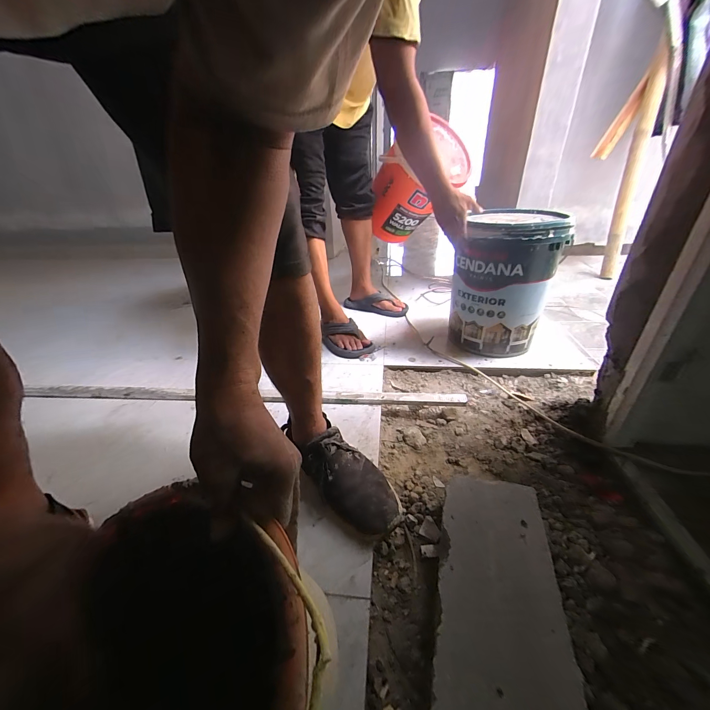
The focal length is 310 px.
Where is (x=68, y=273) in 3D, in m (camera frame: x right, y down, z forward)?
(-1.601, -0.456, 1.744)

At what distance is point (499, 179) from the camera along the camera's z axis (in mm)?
1367

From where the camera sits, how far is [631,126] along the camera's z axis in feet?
4.439

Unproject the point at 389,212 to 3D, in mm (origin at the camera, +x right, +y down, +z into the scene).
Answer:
(142, -579, 1269)

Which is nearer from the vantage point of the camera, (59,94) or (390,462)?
(390,462)

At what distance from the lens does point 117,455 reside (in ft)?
2.294

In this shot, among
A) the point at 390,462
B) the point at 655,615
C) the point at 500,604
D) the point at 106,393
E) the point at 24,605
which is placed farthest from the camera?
the point at 106,393

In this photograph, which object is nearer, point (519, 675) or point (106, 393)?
point (519, 675)

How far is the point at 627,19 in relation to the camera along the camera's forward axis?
4.537 feet

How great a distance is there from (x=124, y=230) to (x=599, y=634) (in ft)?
8.837

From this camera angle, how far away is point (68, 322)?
1.689 meters

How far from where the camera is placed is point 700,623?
43.0cm

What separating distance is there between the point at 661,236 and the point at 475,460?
548 millimetres

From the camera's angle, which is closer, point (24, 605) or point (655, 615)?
point (24, 605)

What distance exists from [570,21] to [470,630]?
4.894ft

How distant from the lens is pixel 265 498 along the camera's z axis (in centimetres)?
24.9

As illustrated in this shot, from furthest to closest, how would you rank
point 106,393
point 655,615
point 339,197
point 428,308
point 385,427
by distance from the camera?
point 428,308, point 339,197, point 106,393, point 385,427, point 655,615

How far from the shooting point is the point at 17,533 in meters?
0.226

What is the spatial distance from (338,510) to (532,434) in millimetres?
506

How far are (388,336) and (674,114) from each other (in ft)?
4.836

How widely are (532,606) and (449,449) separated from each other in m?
0.349

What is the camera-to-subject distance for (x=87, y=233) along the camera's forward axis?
190.6cm

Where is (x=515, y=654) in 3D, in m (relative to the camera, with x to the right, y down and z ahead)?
(0.184, 0.343, 0.358)
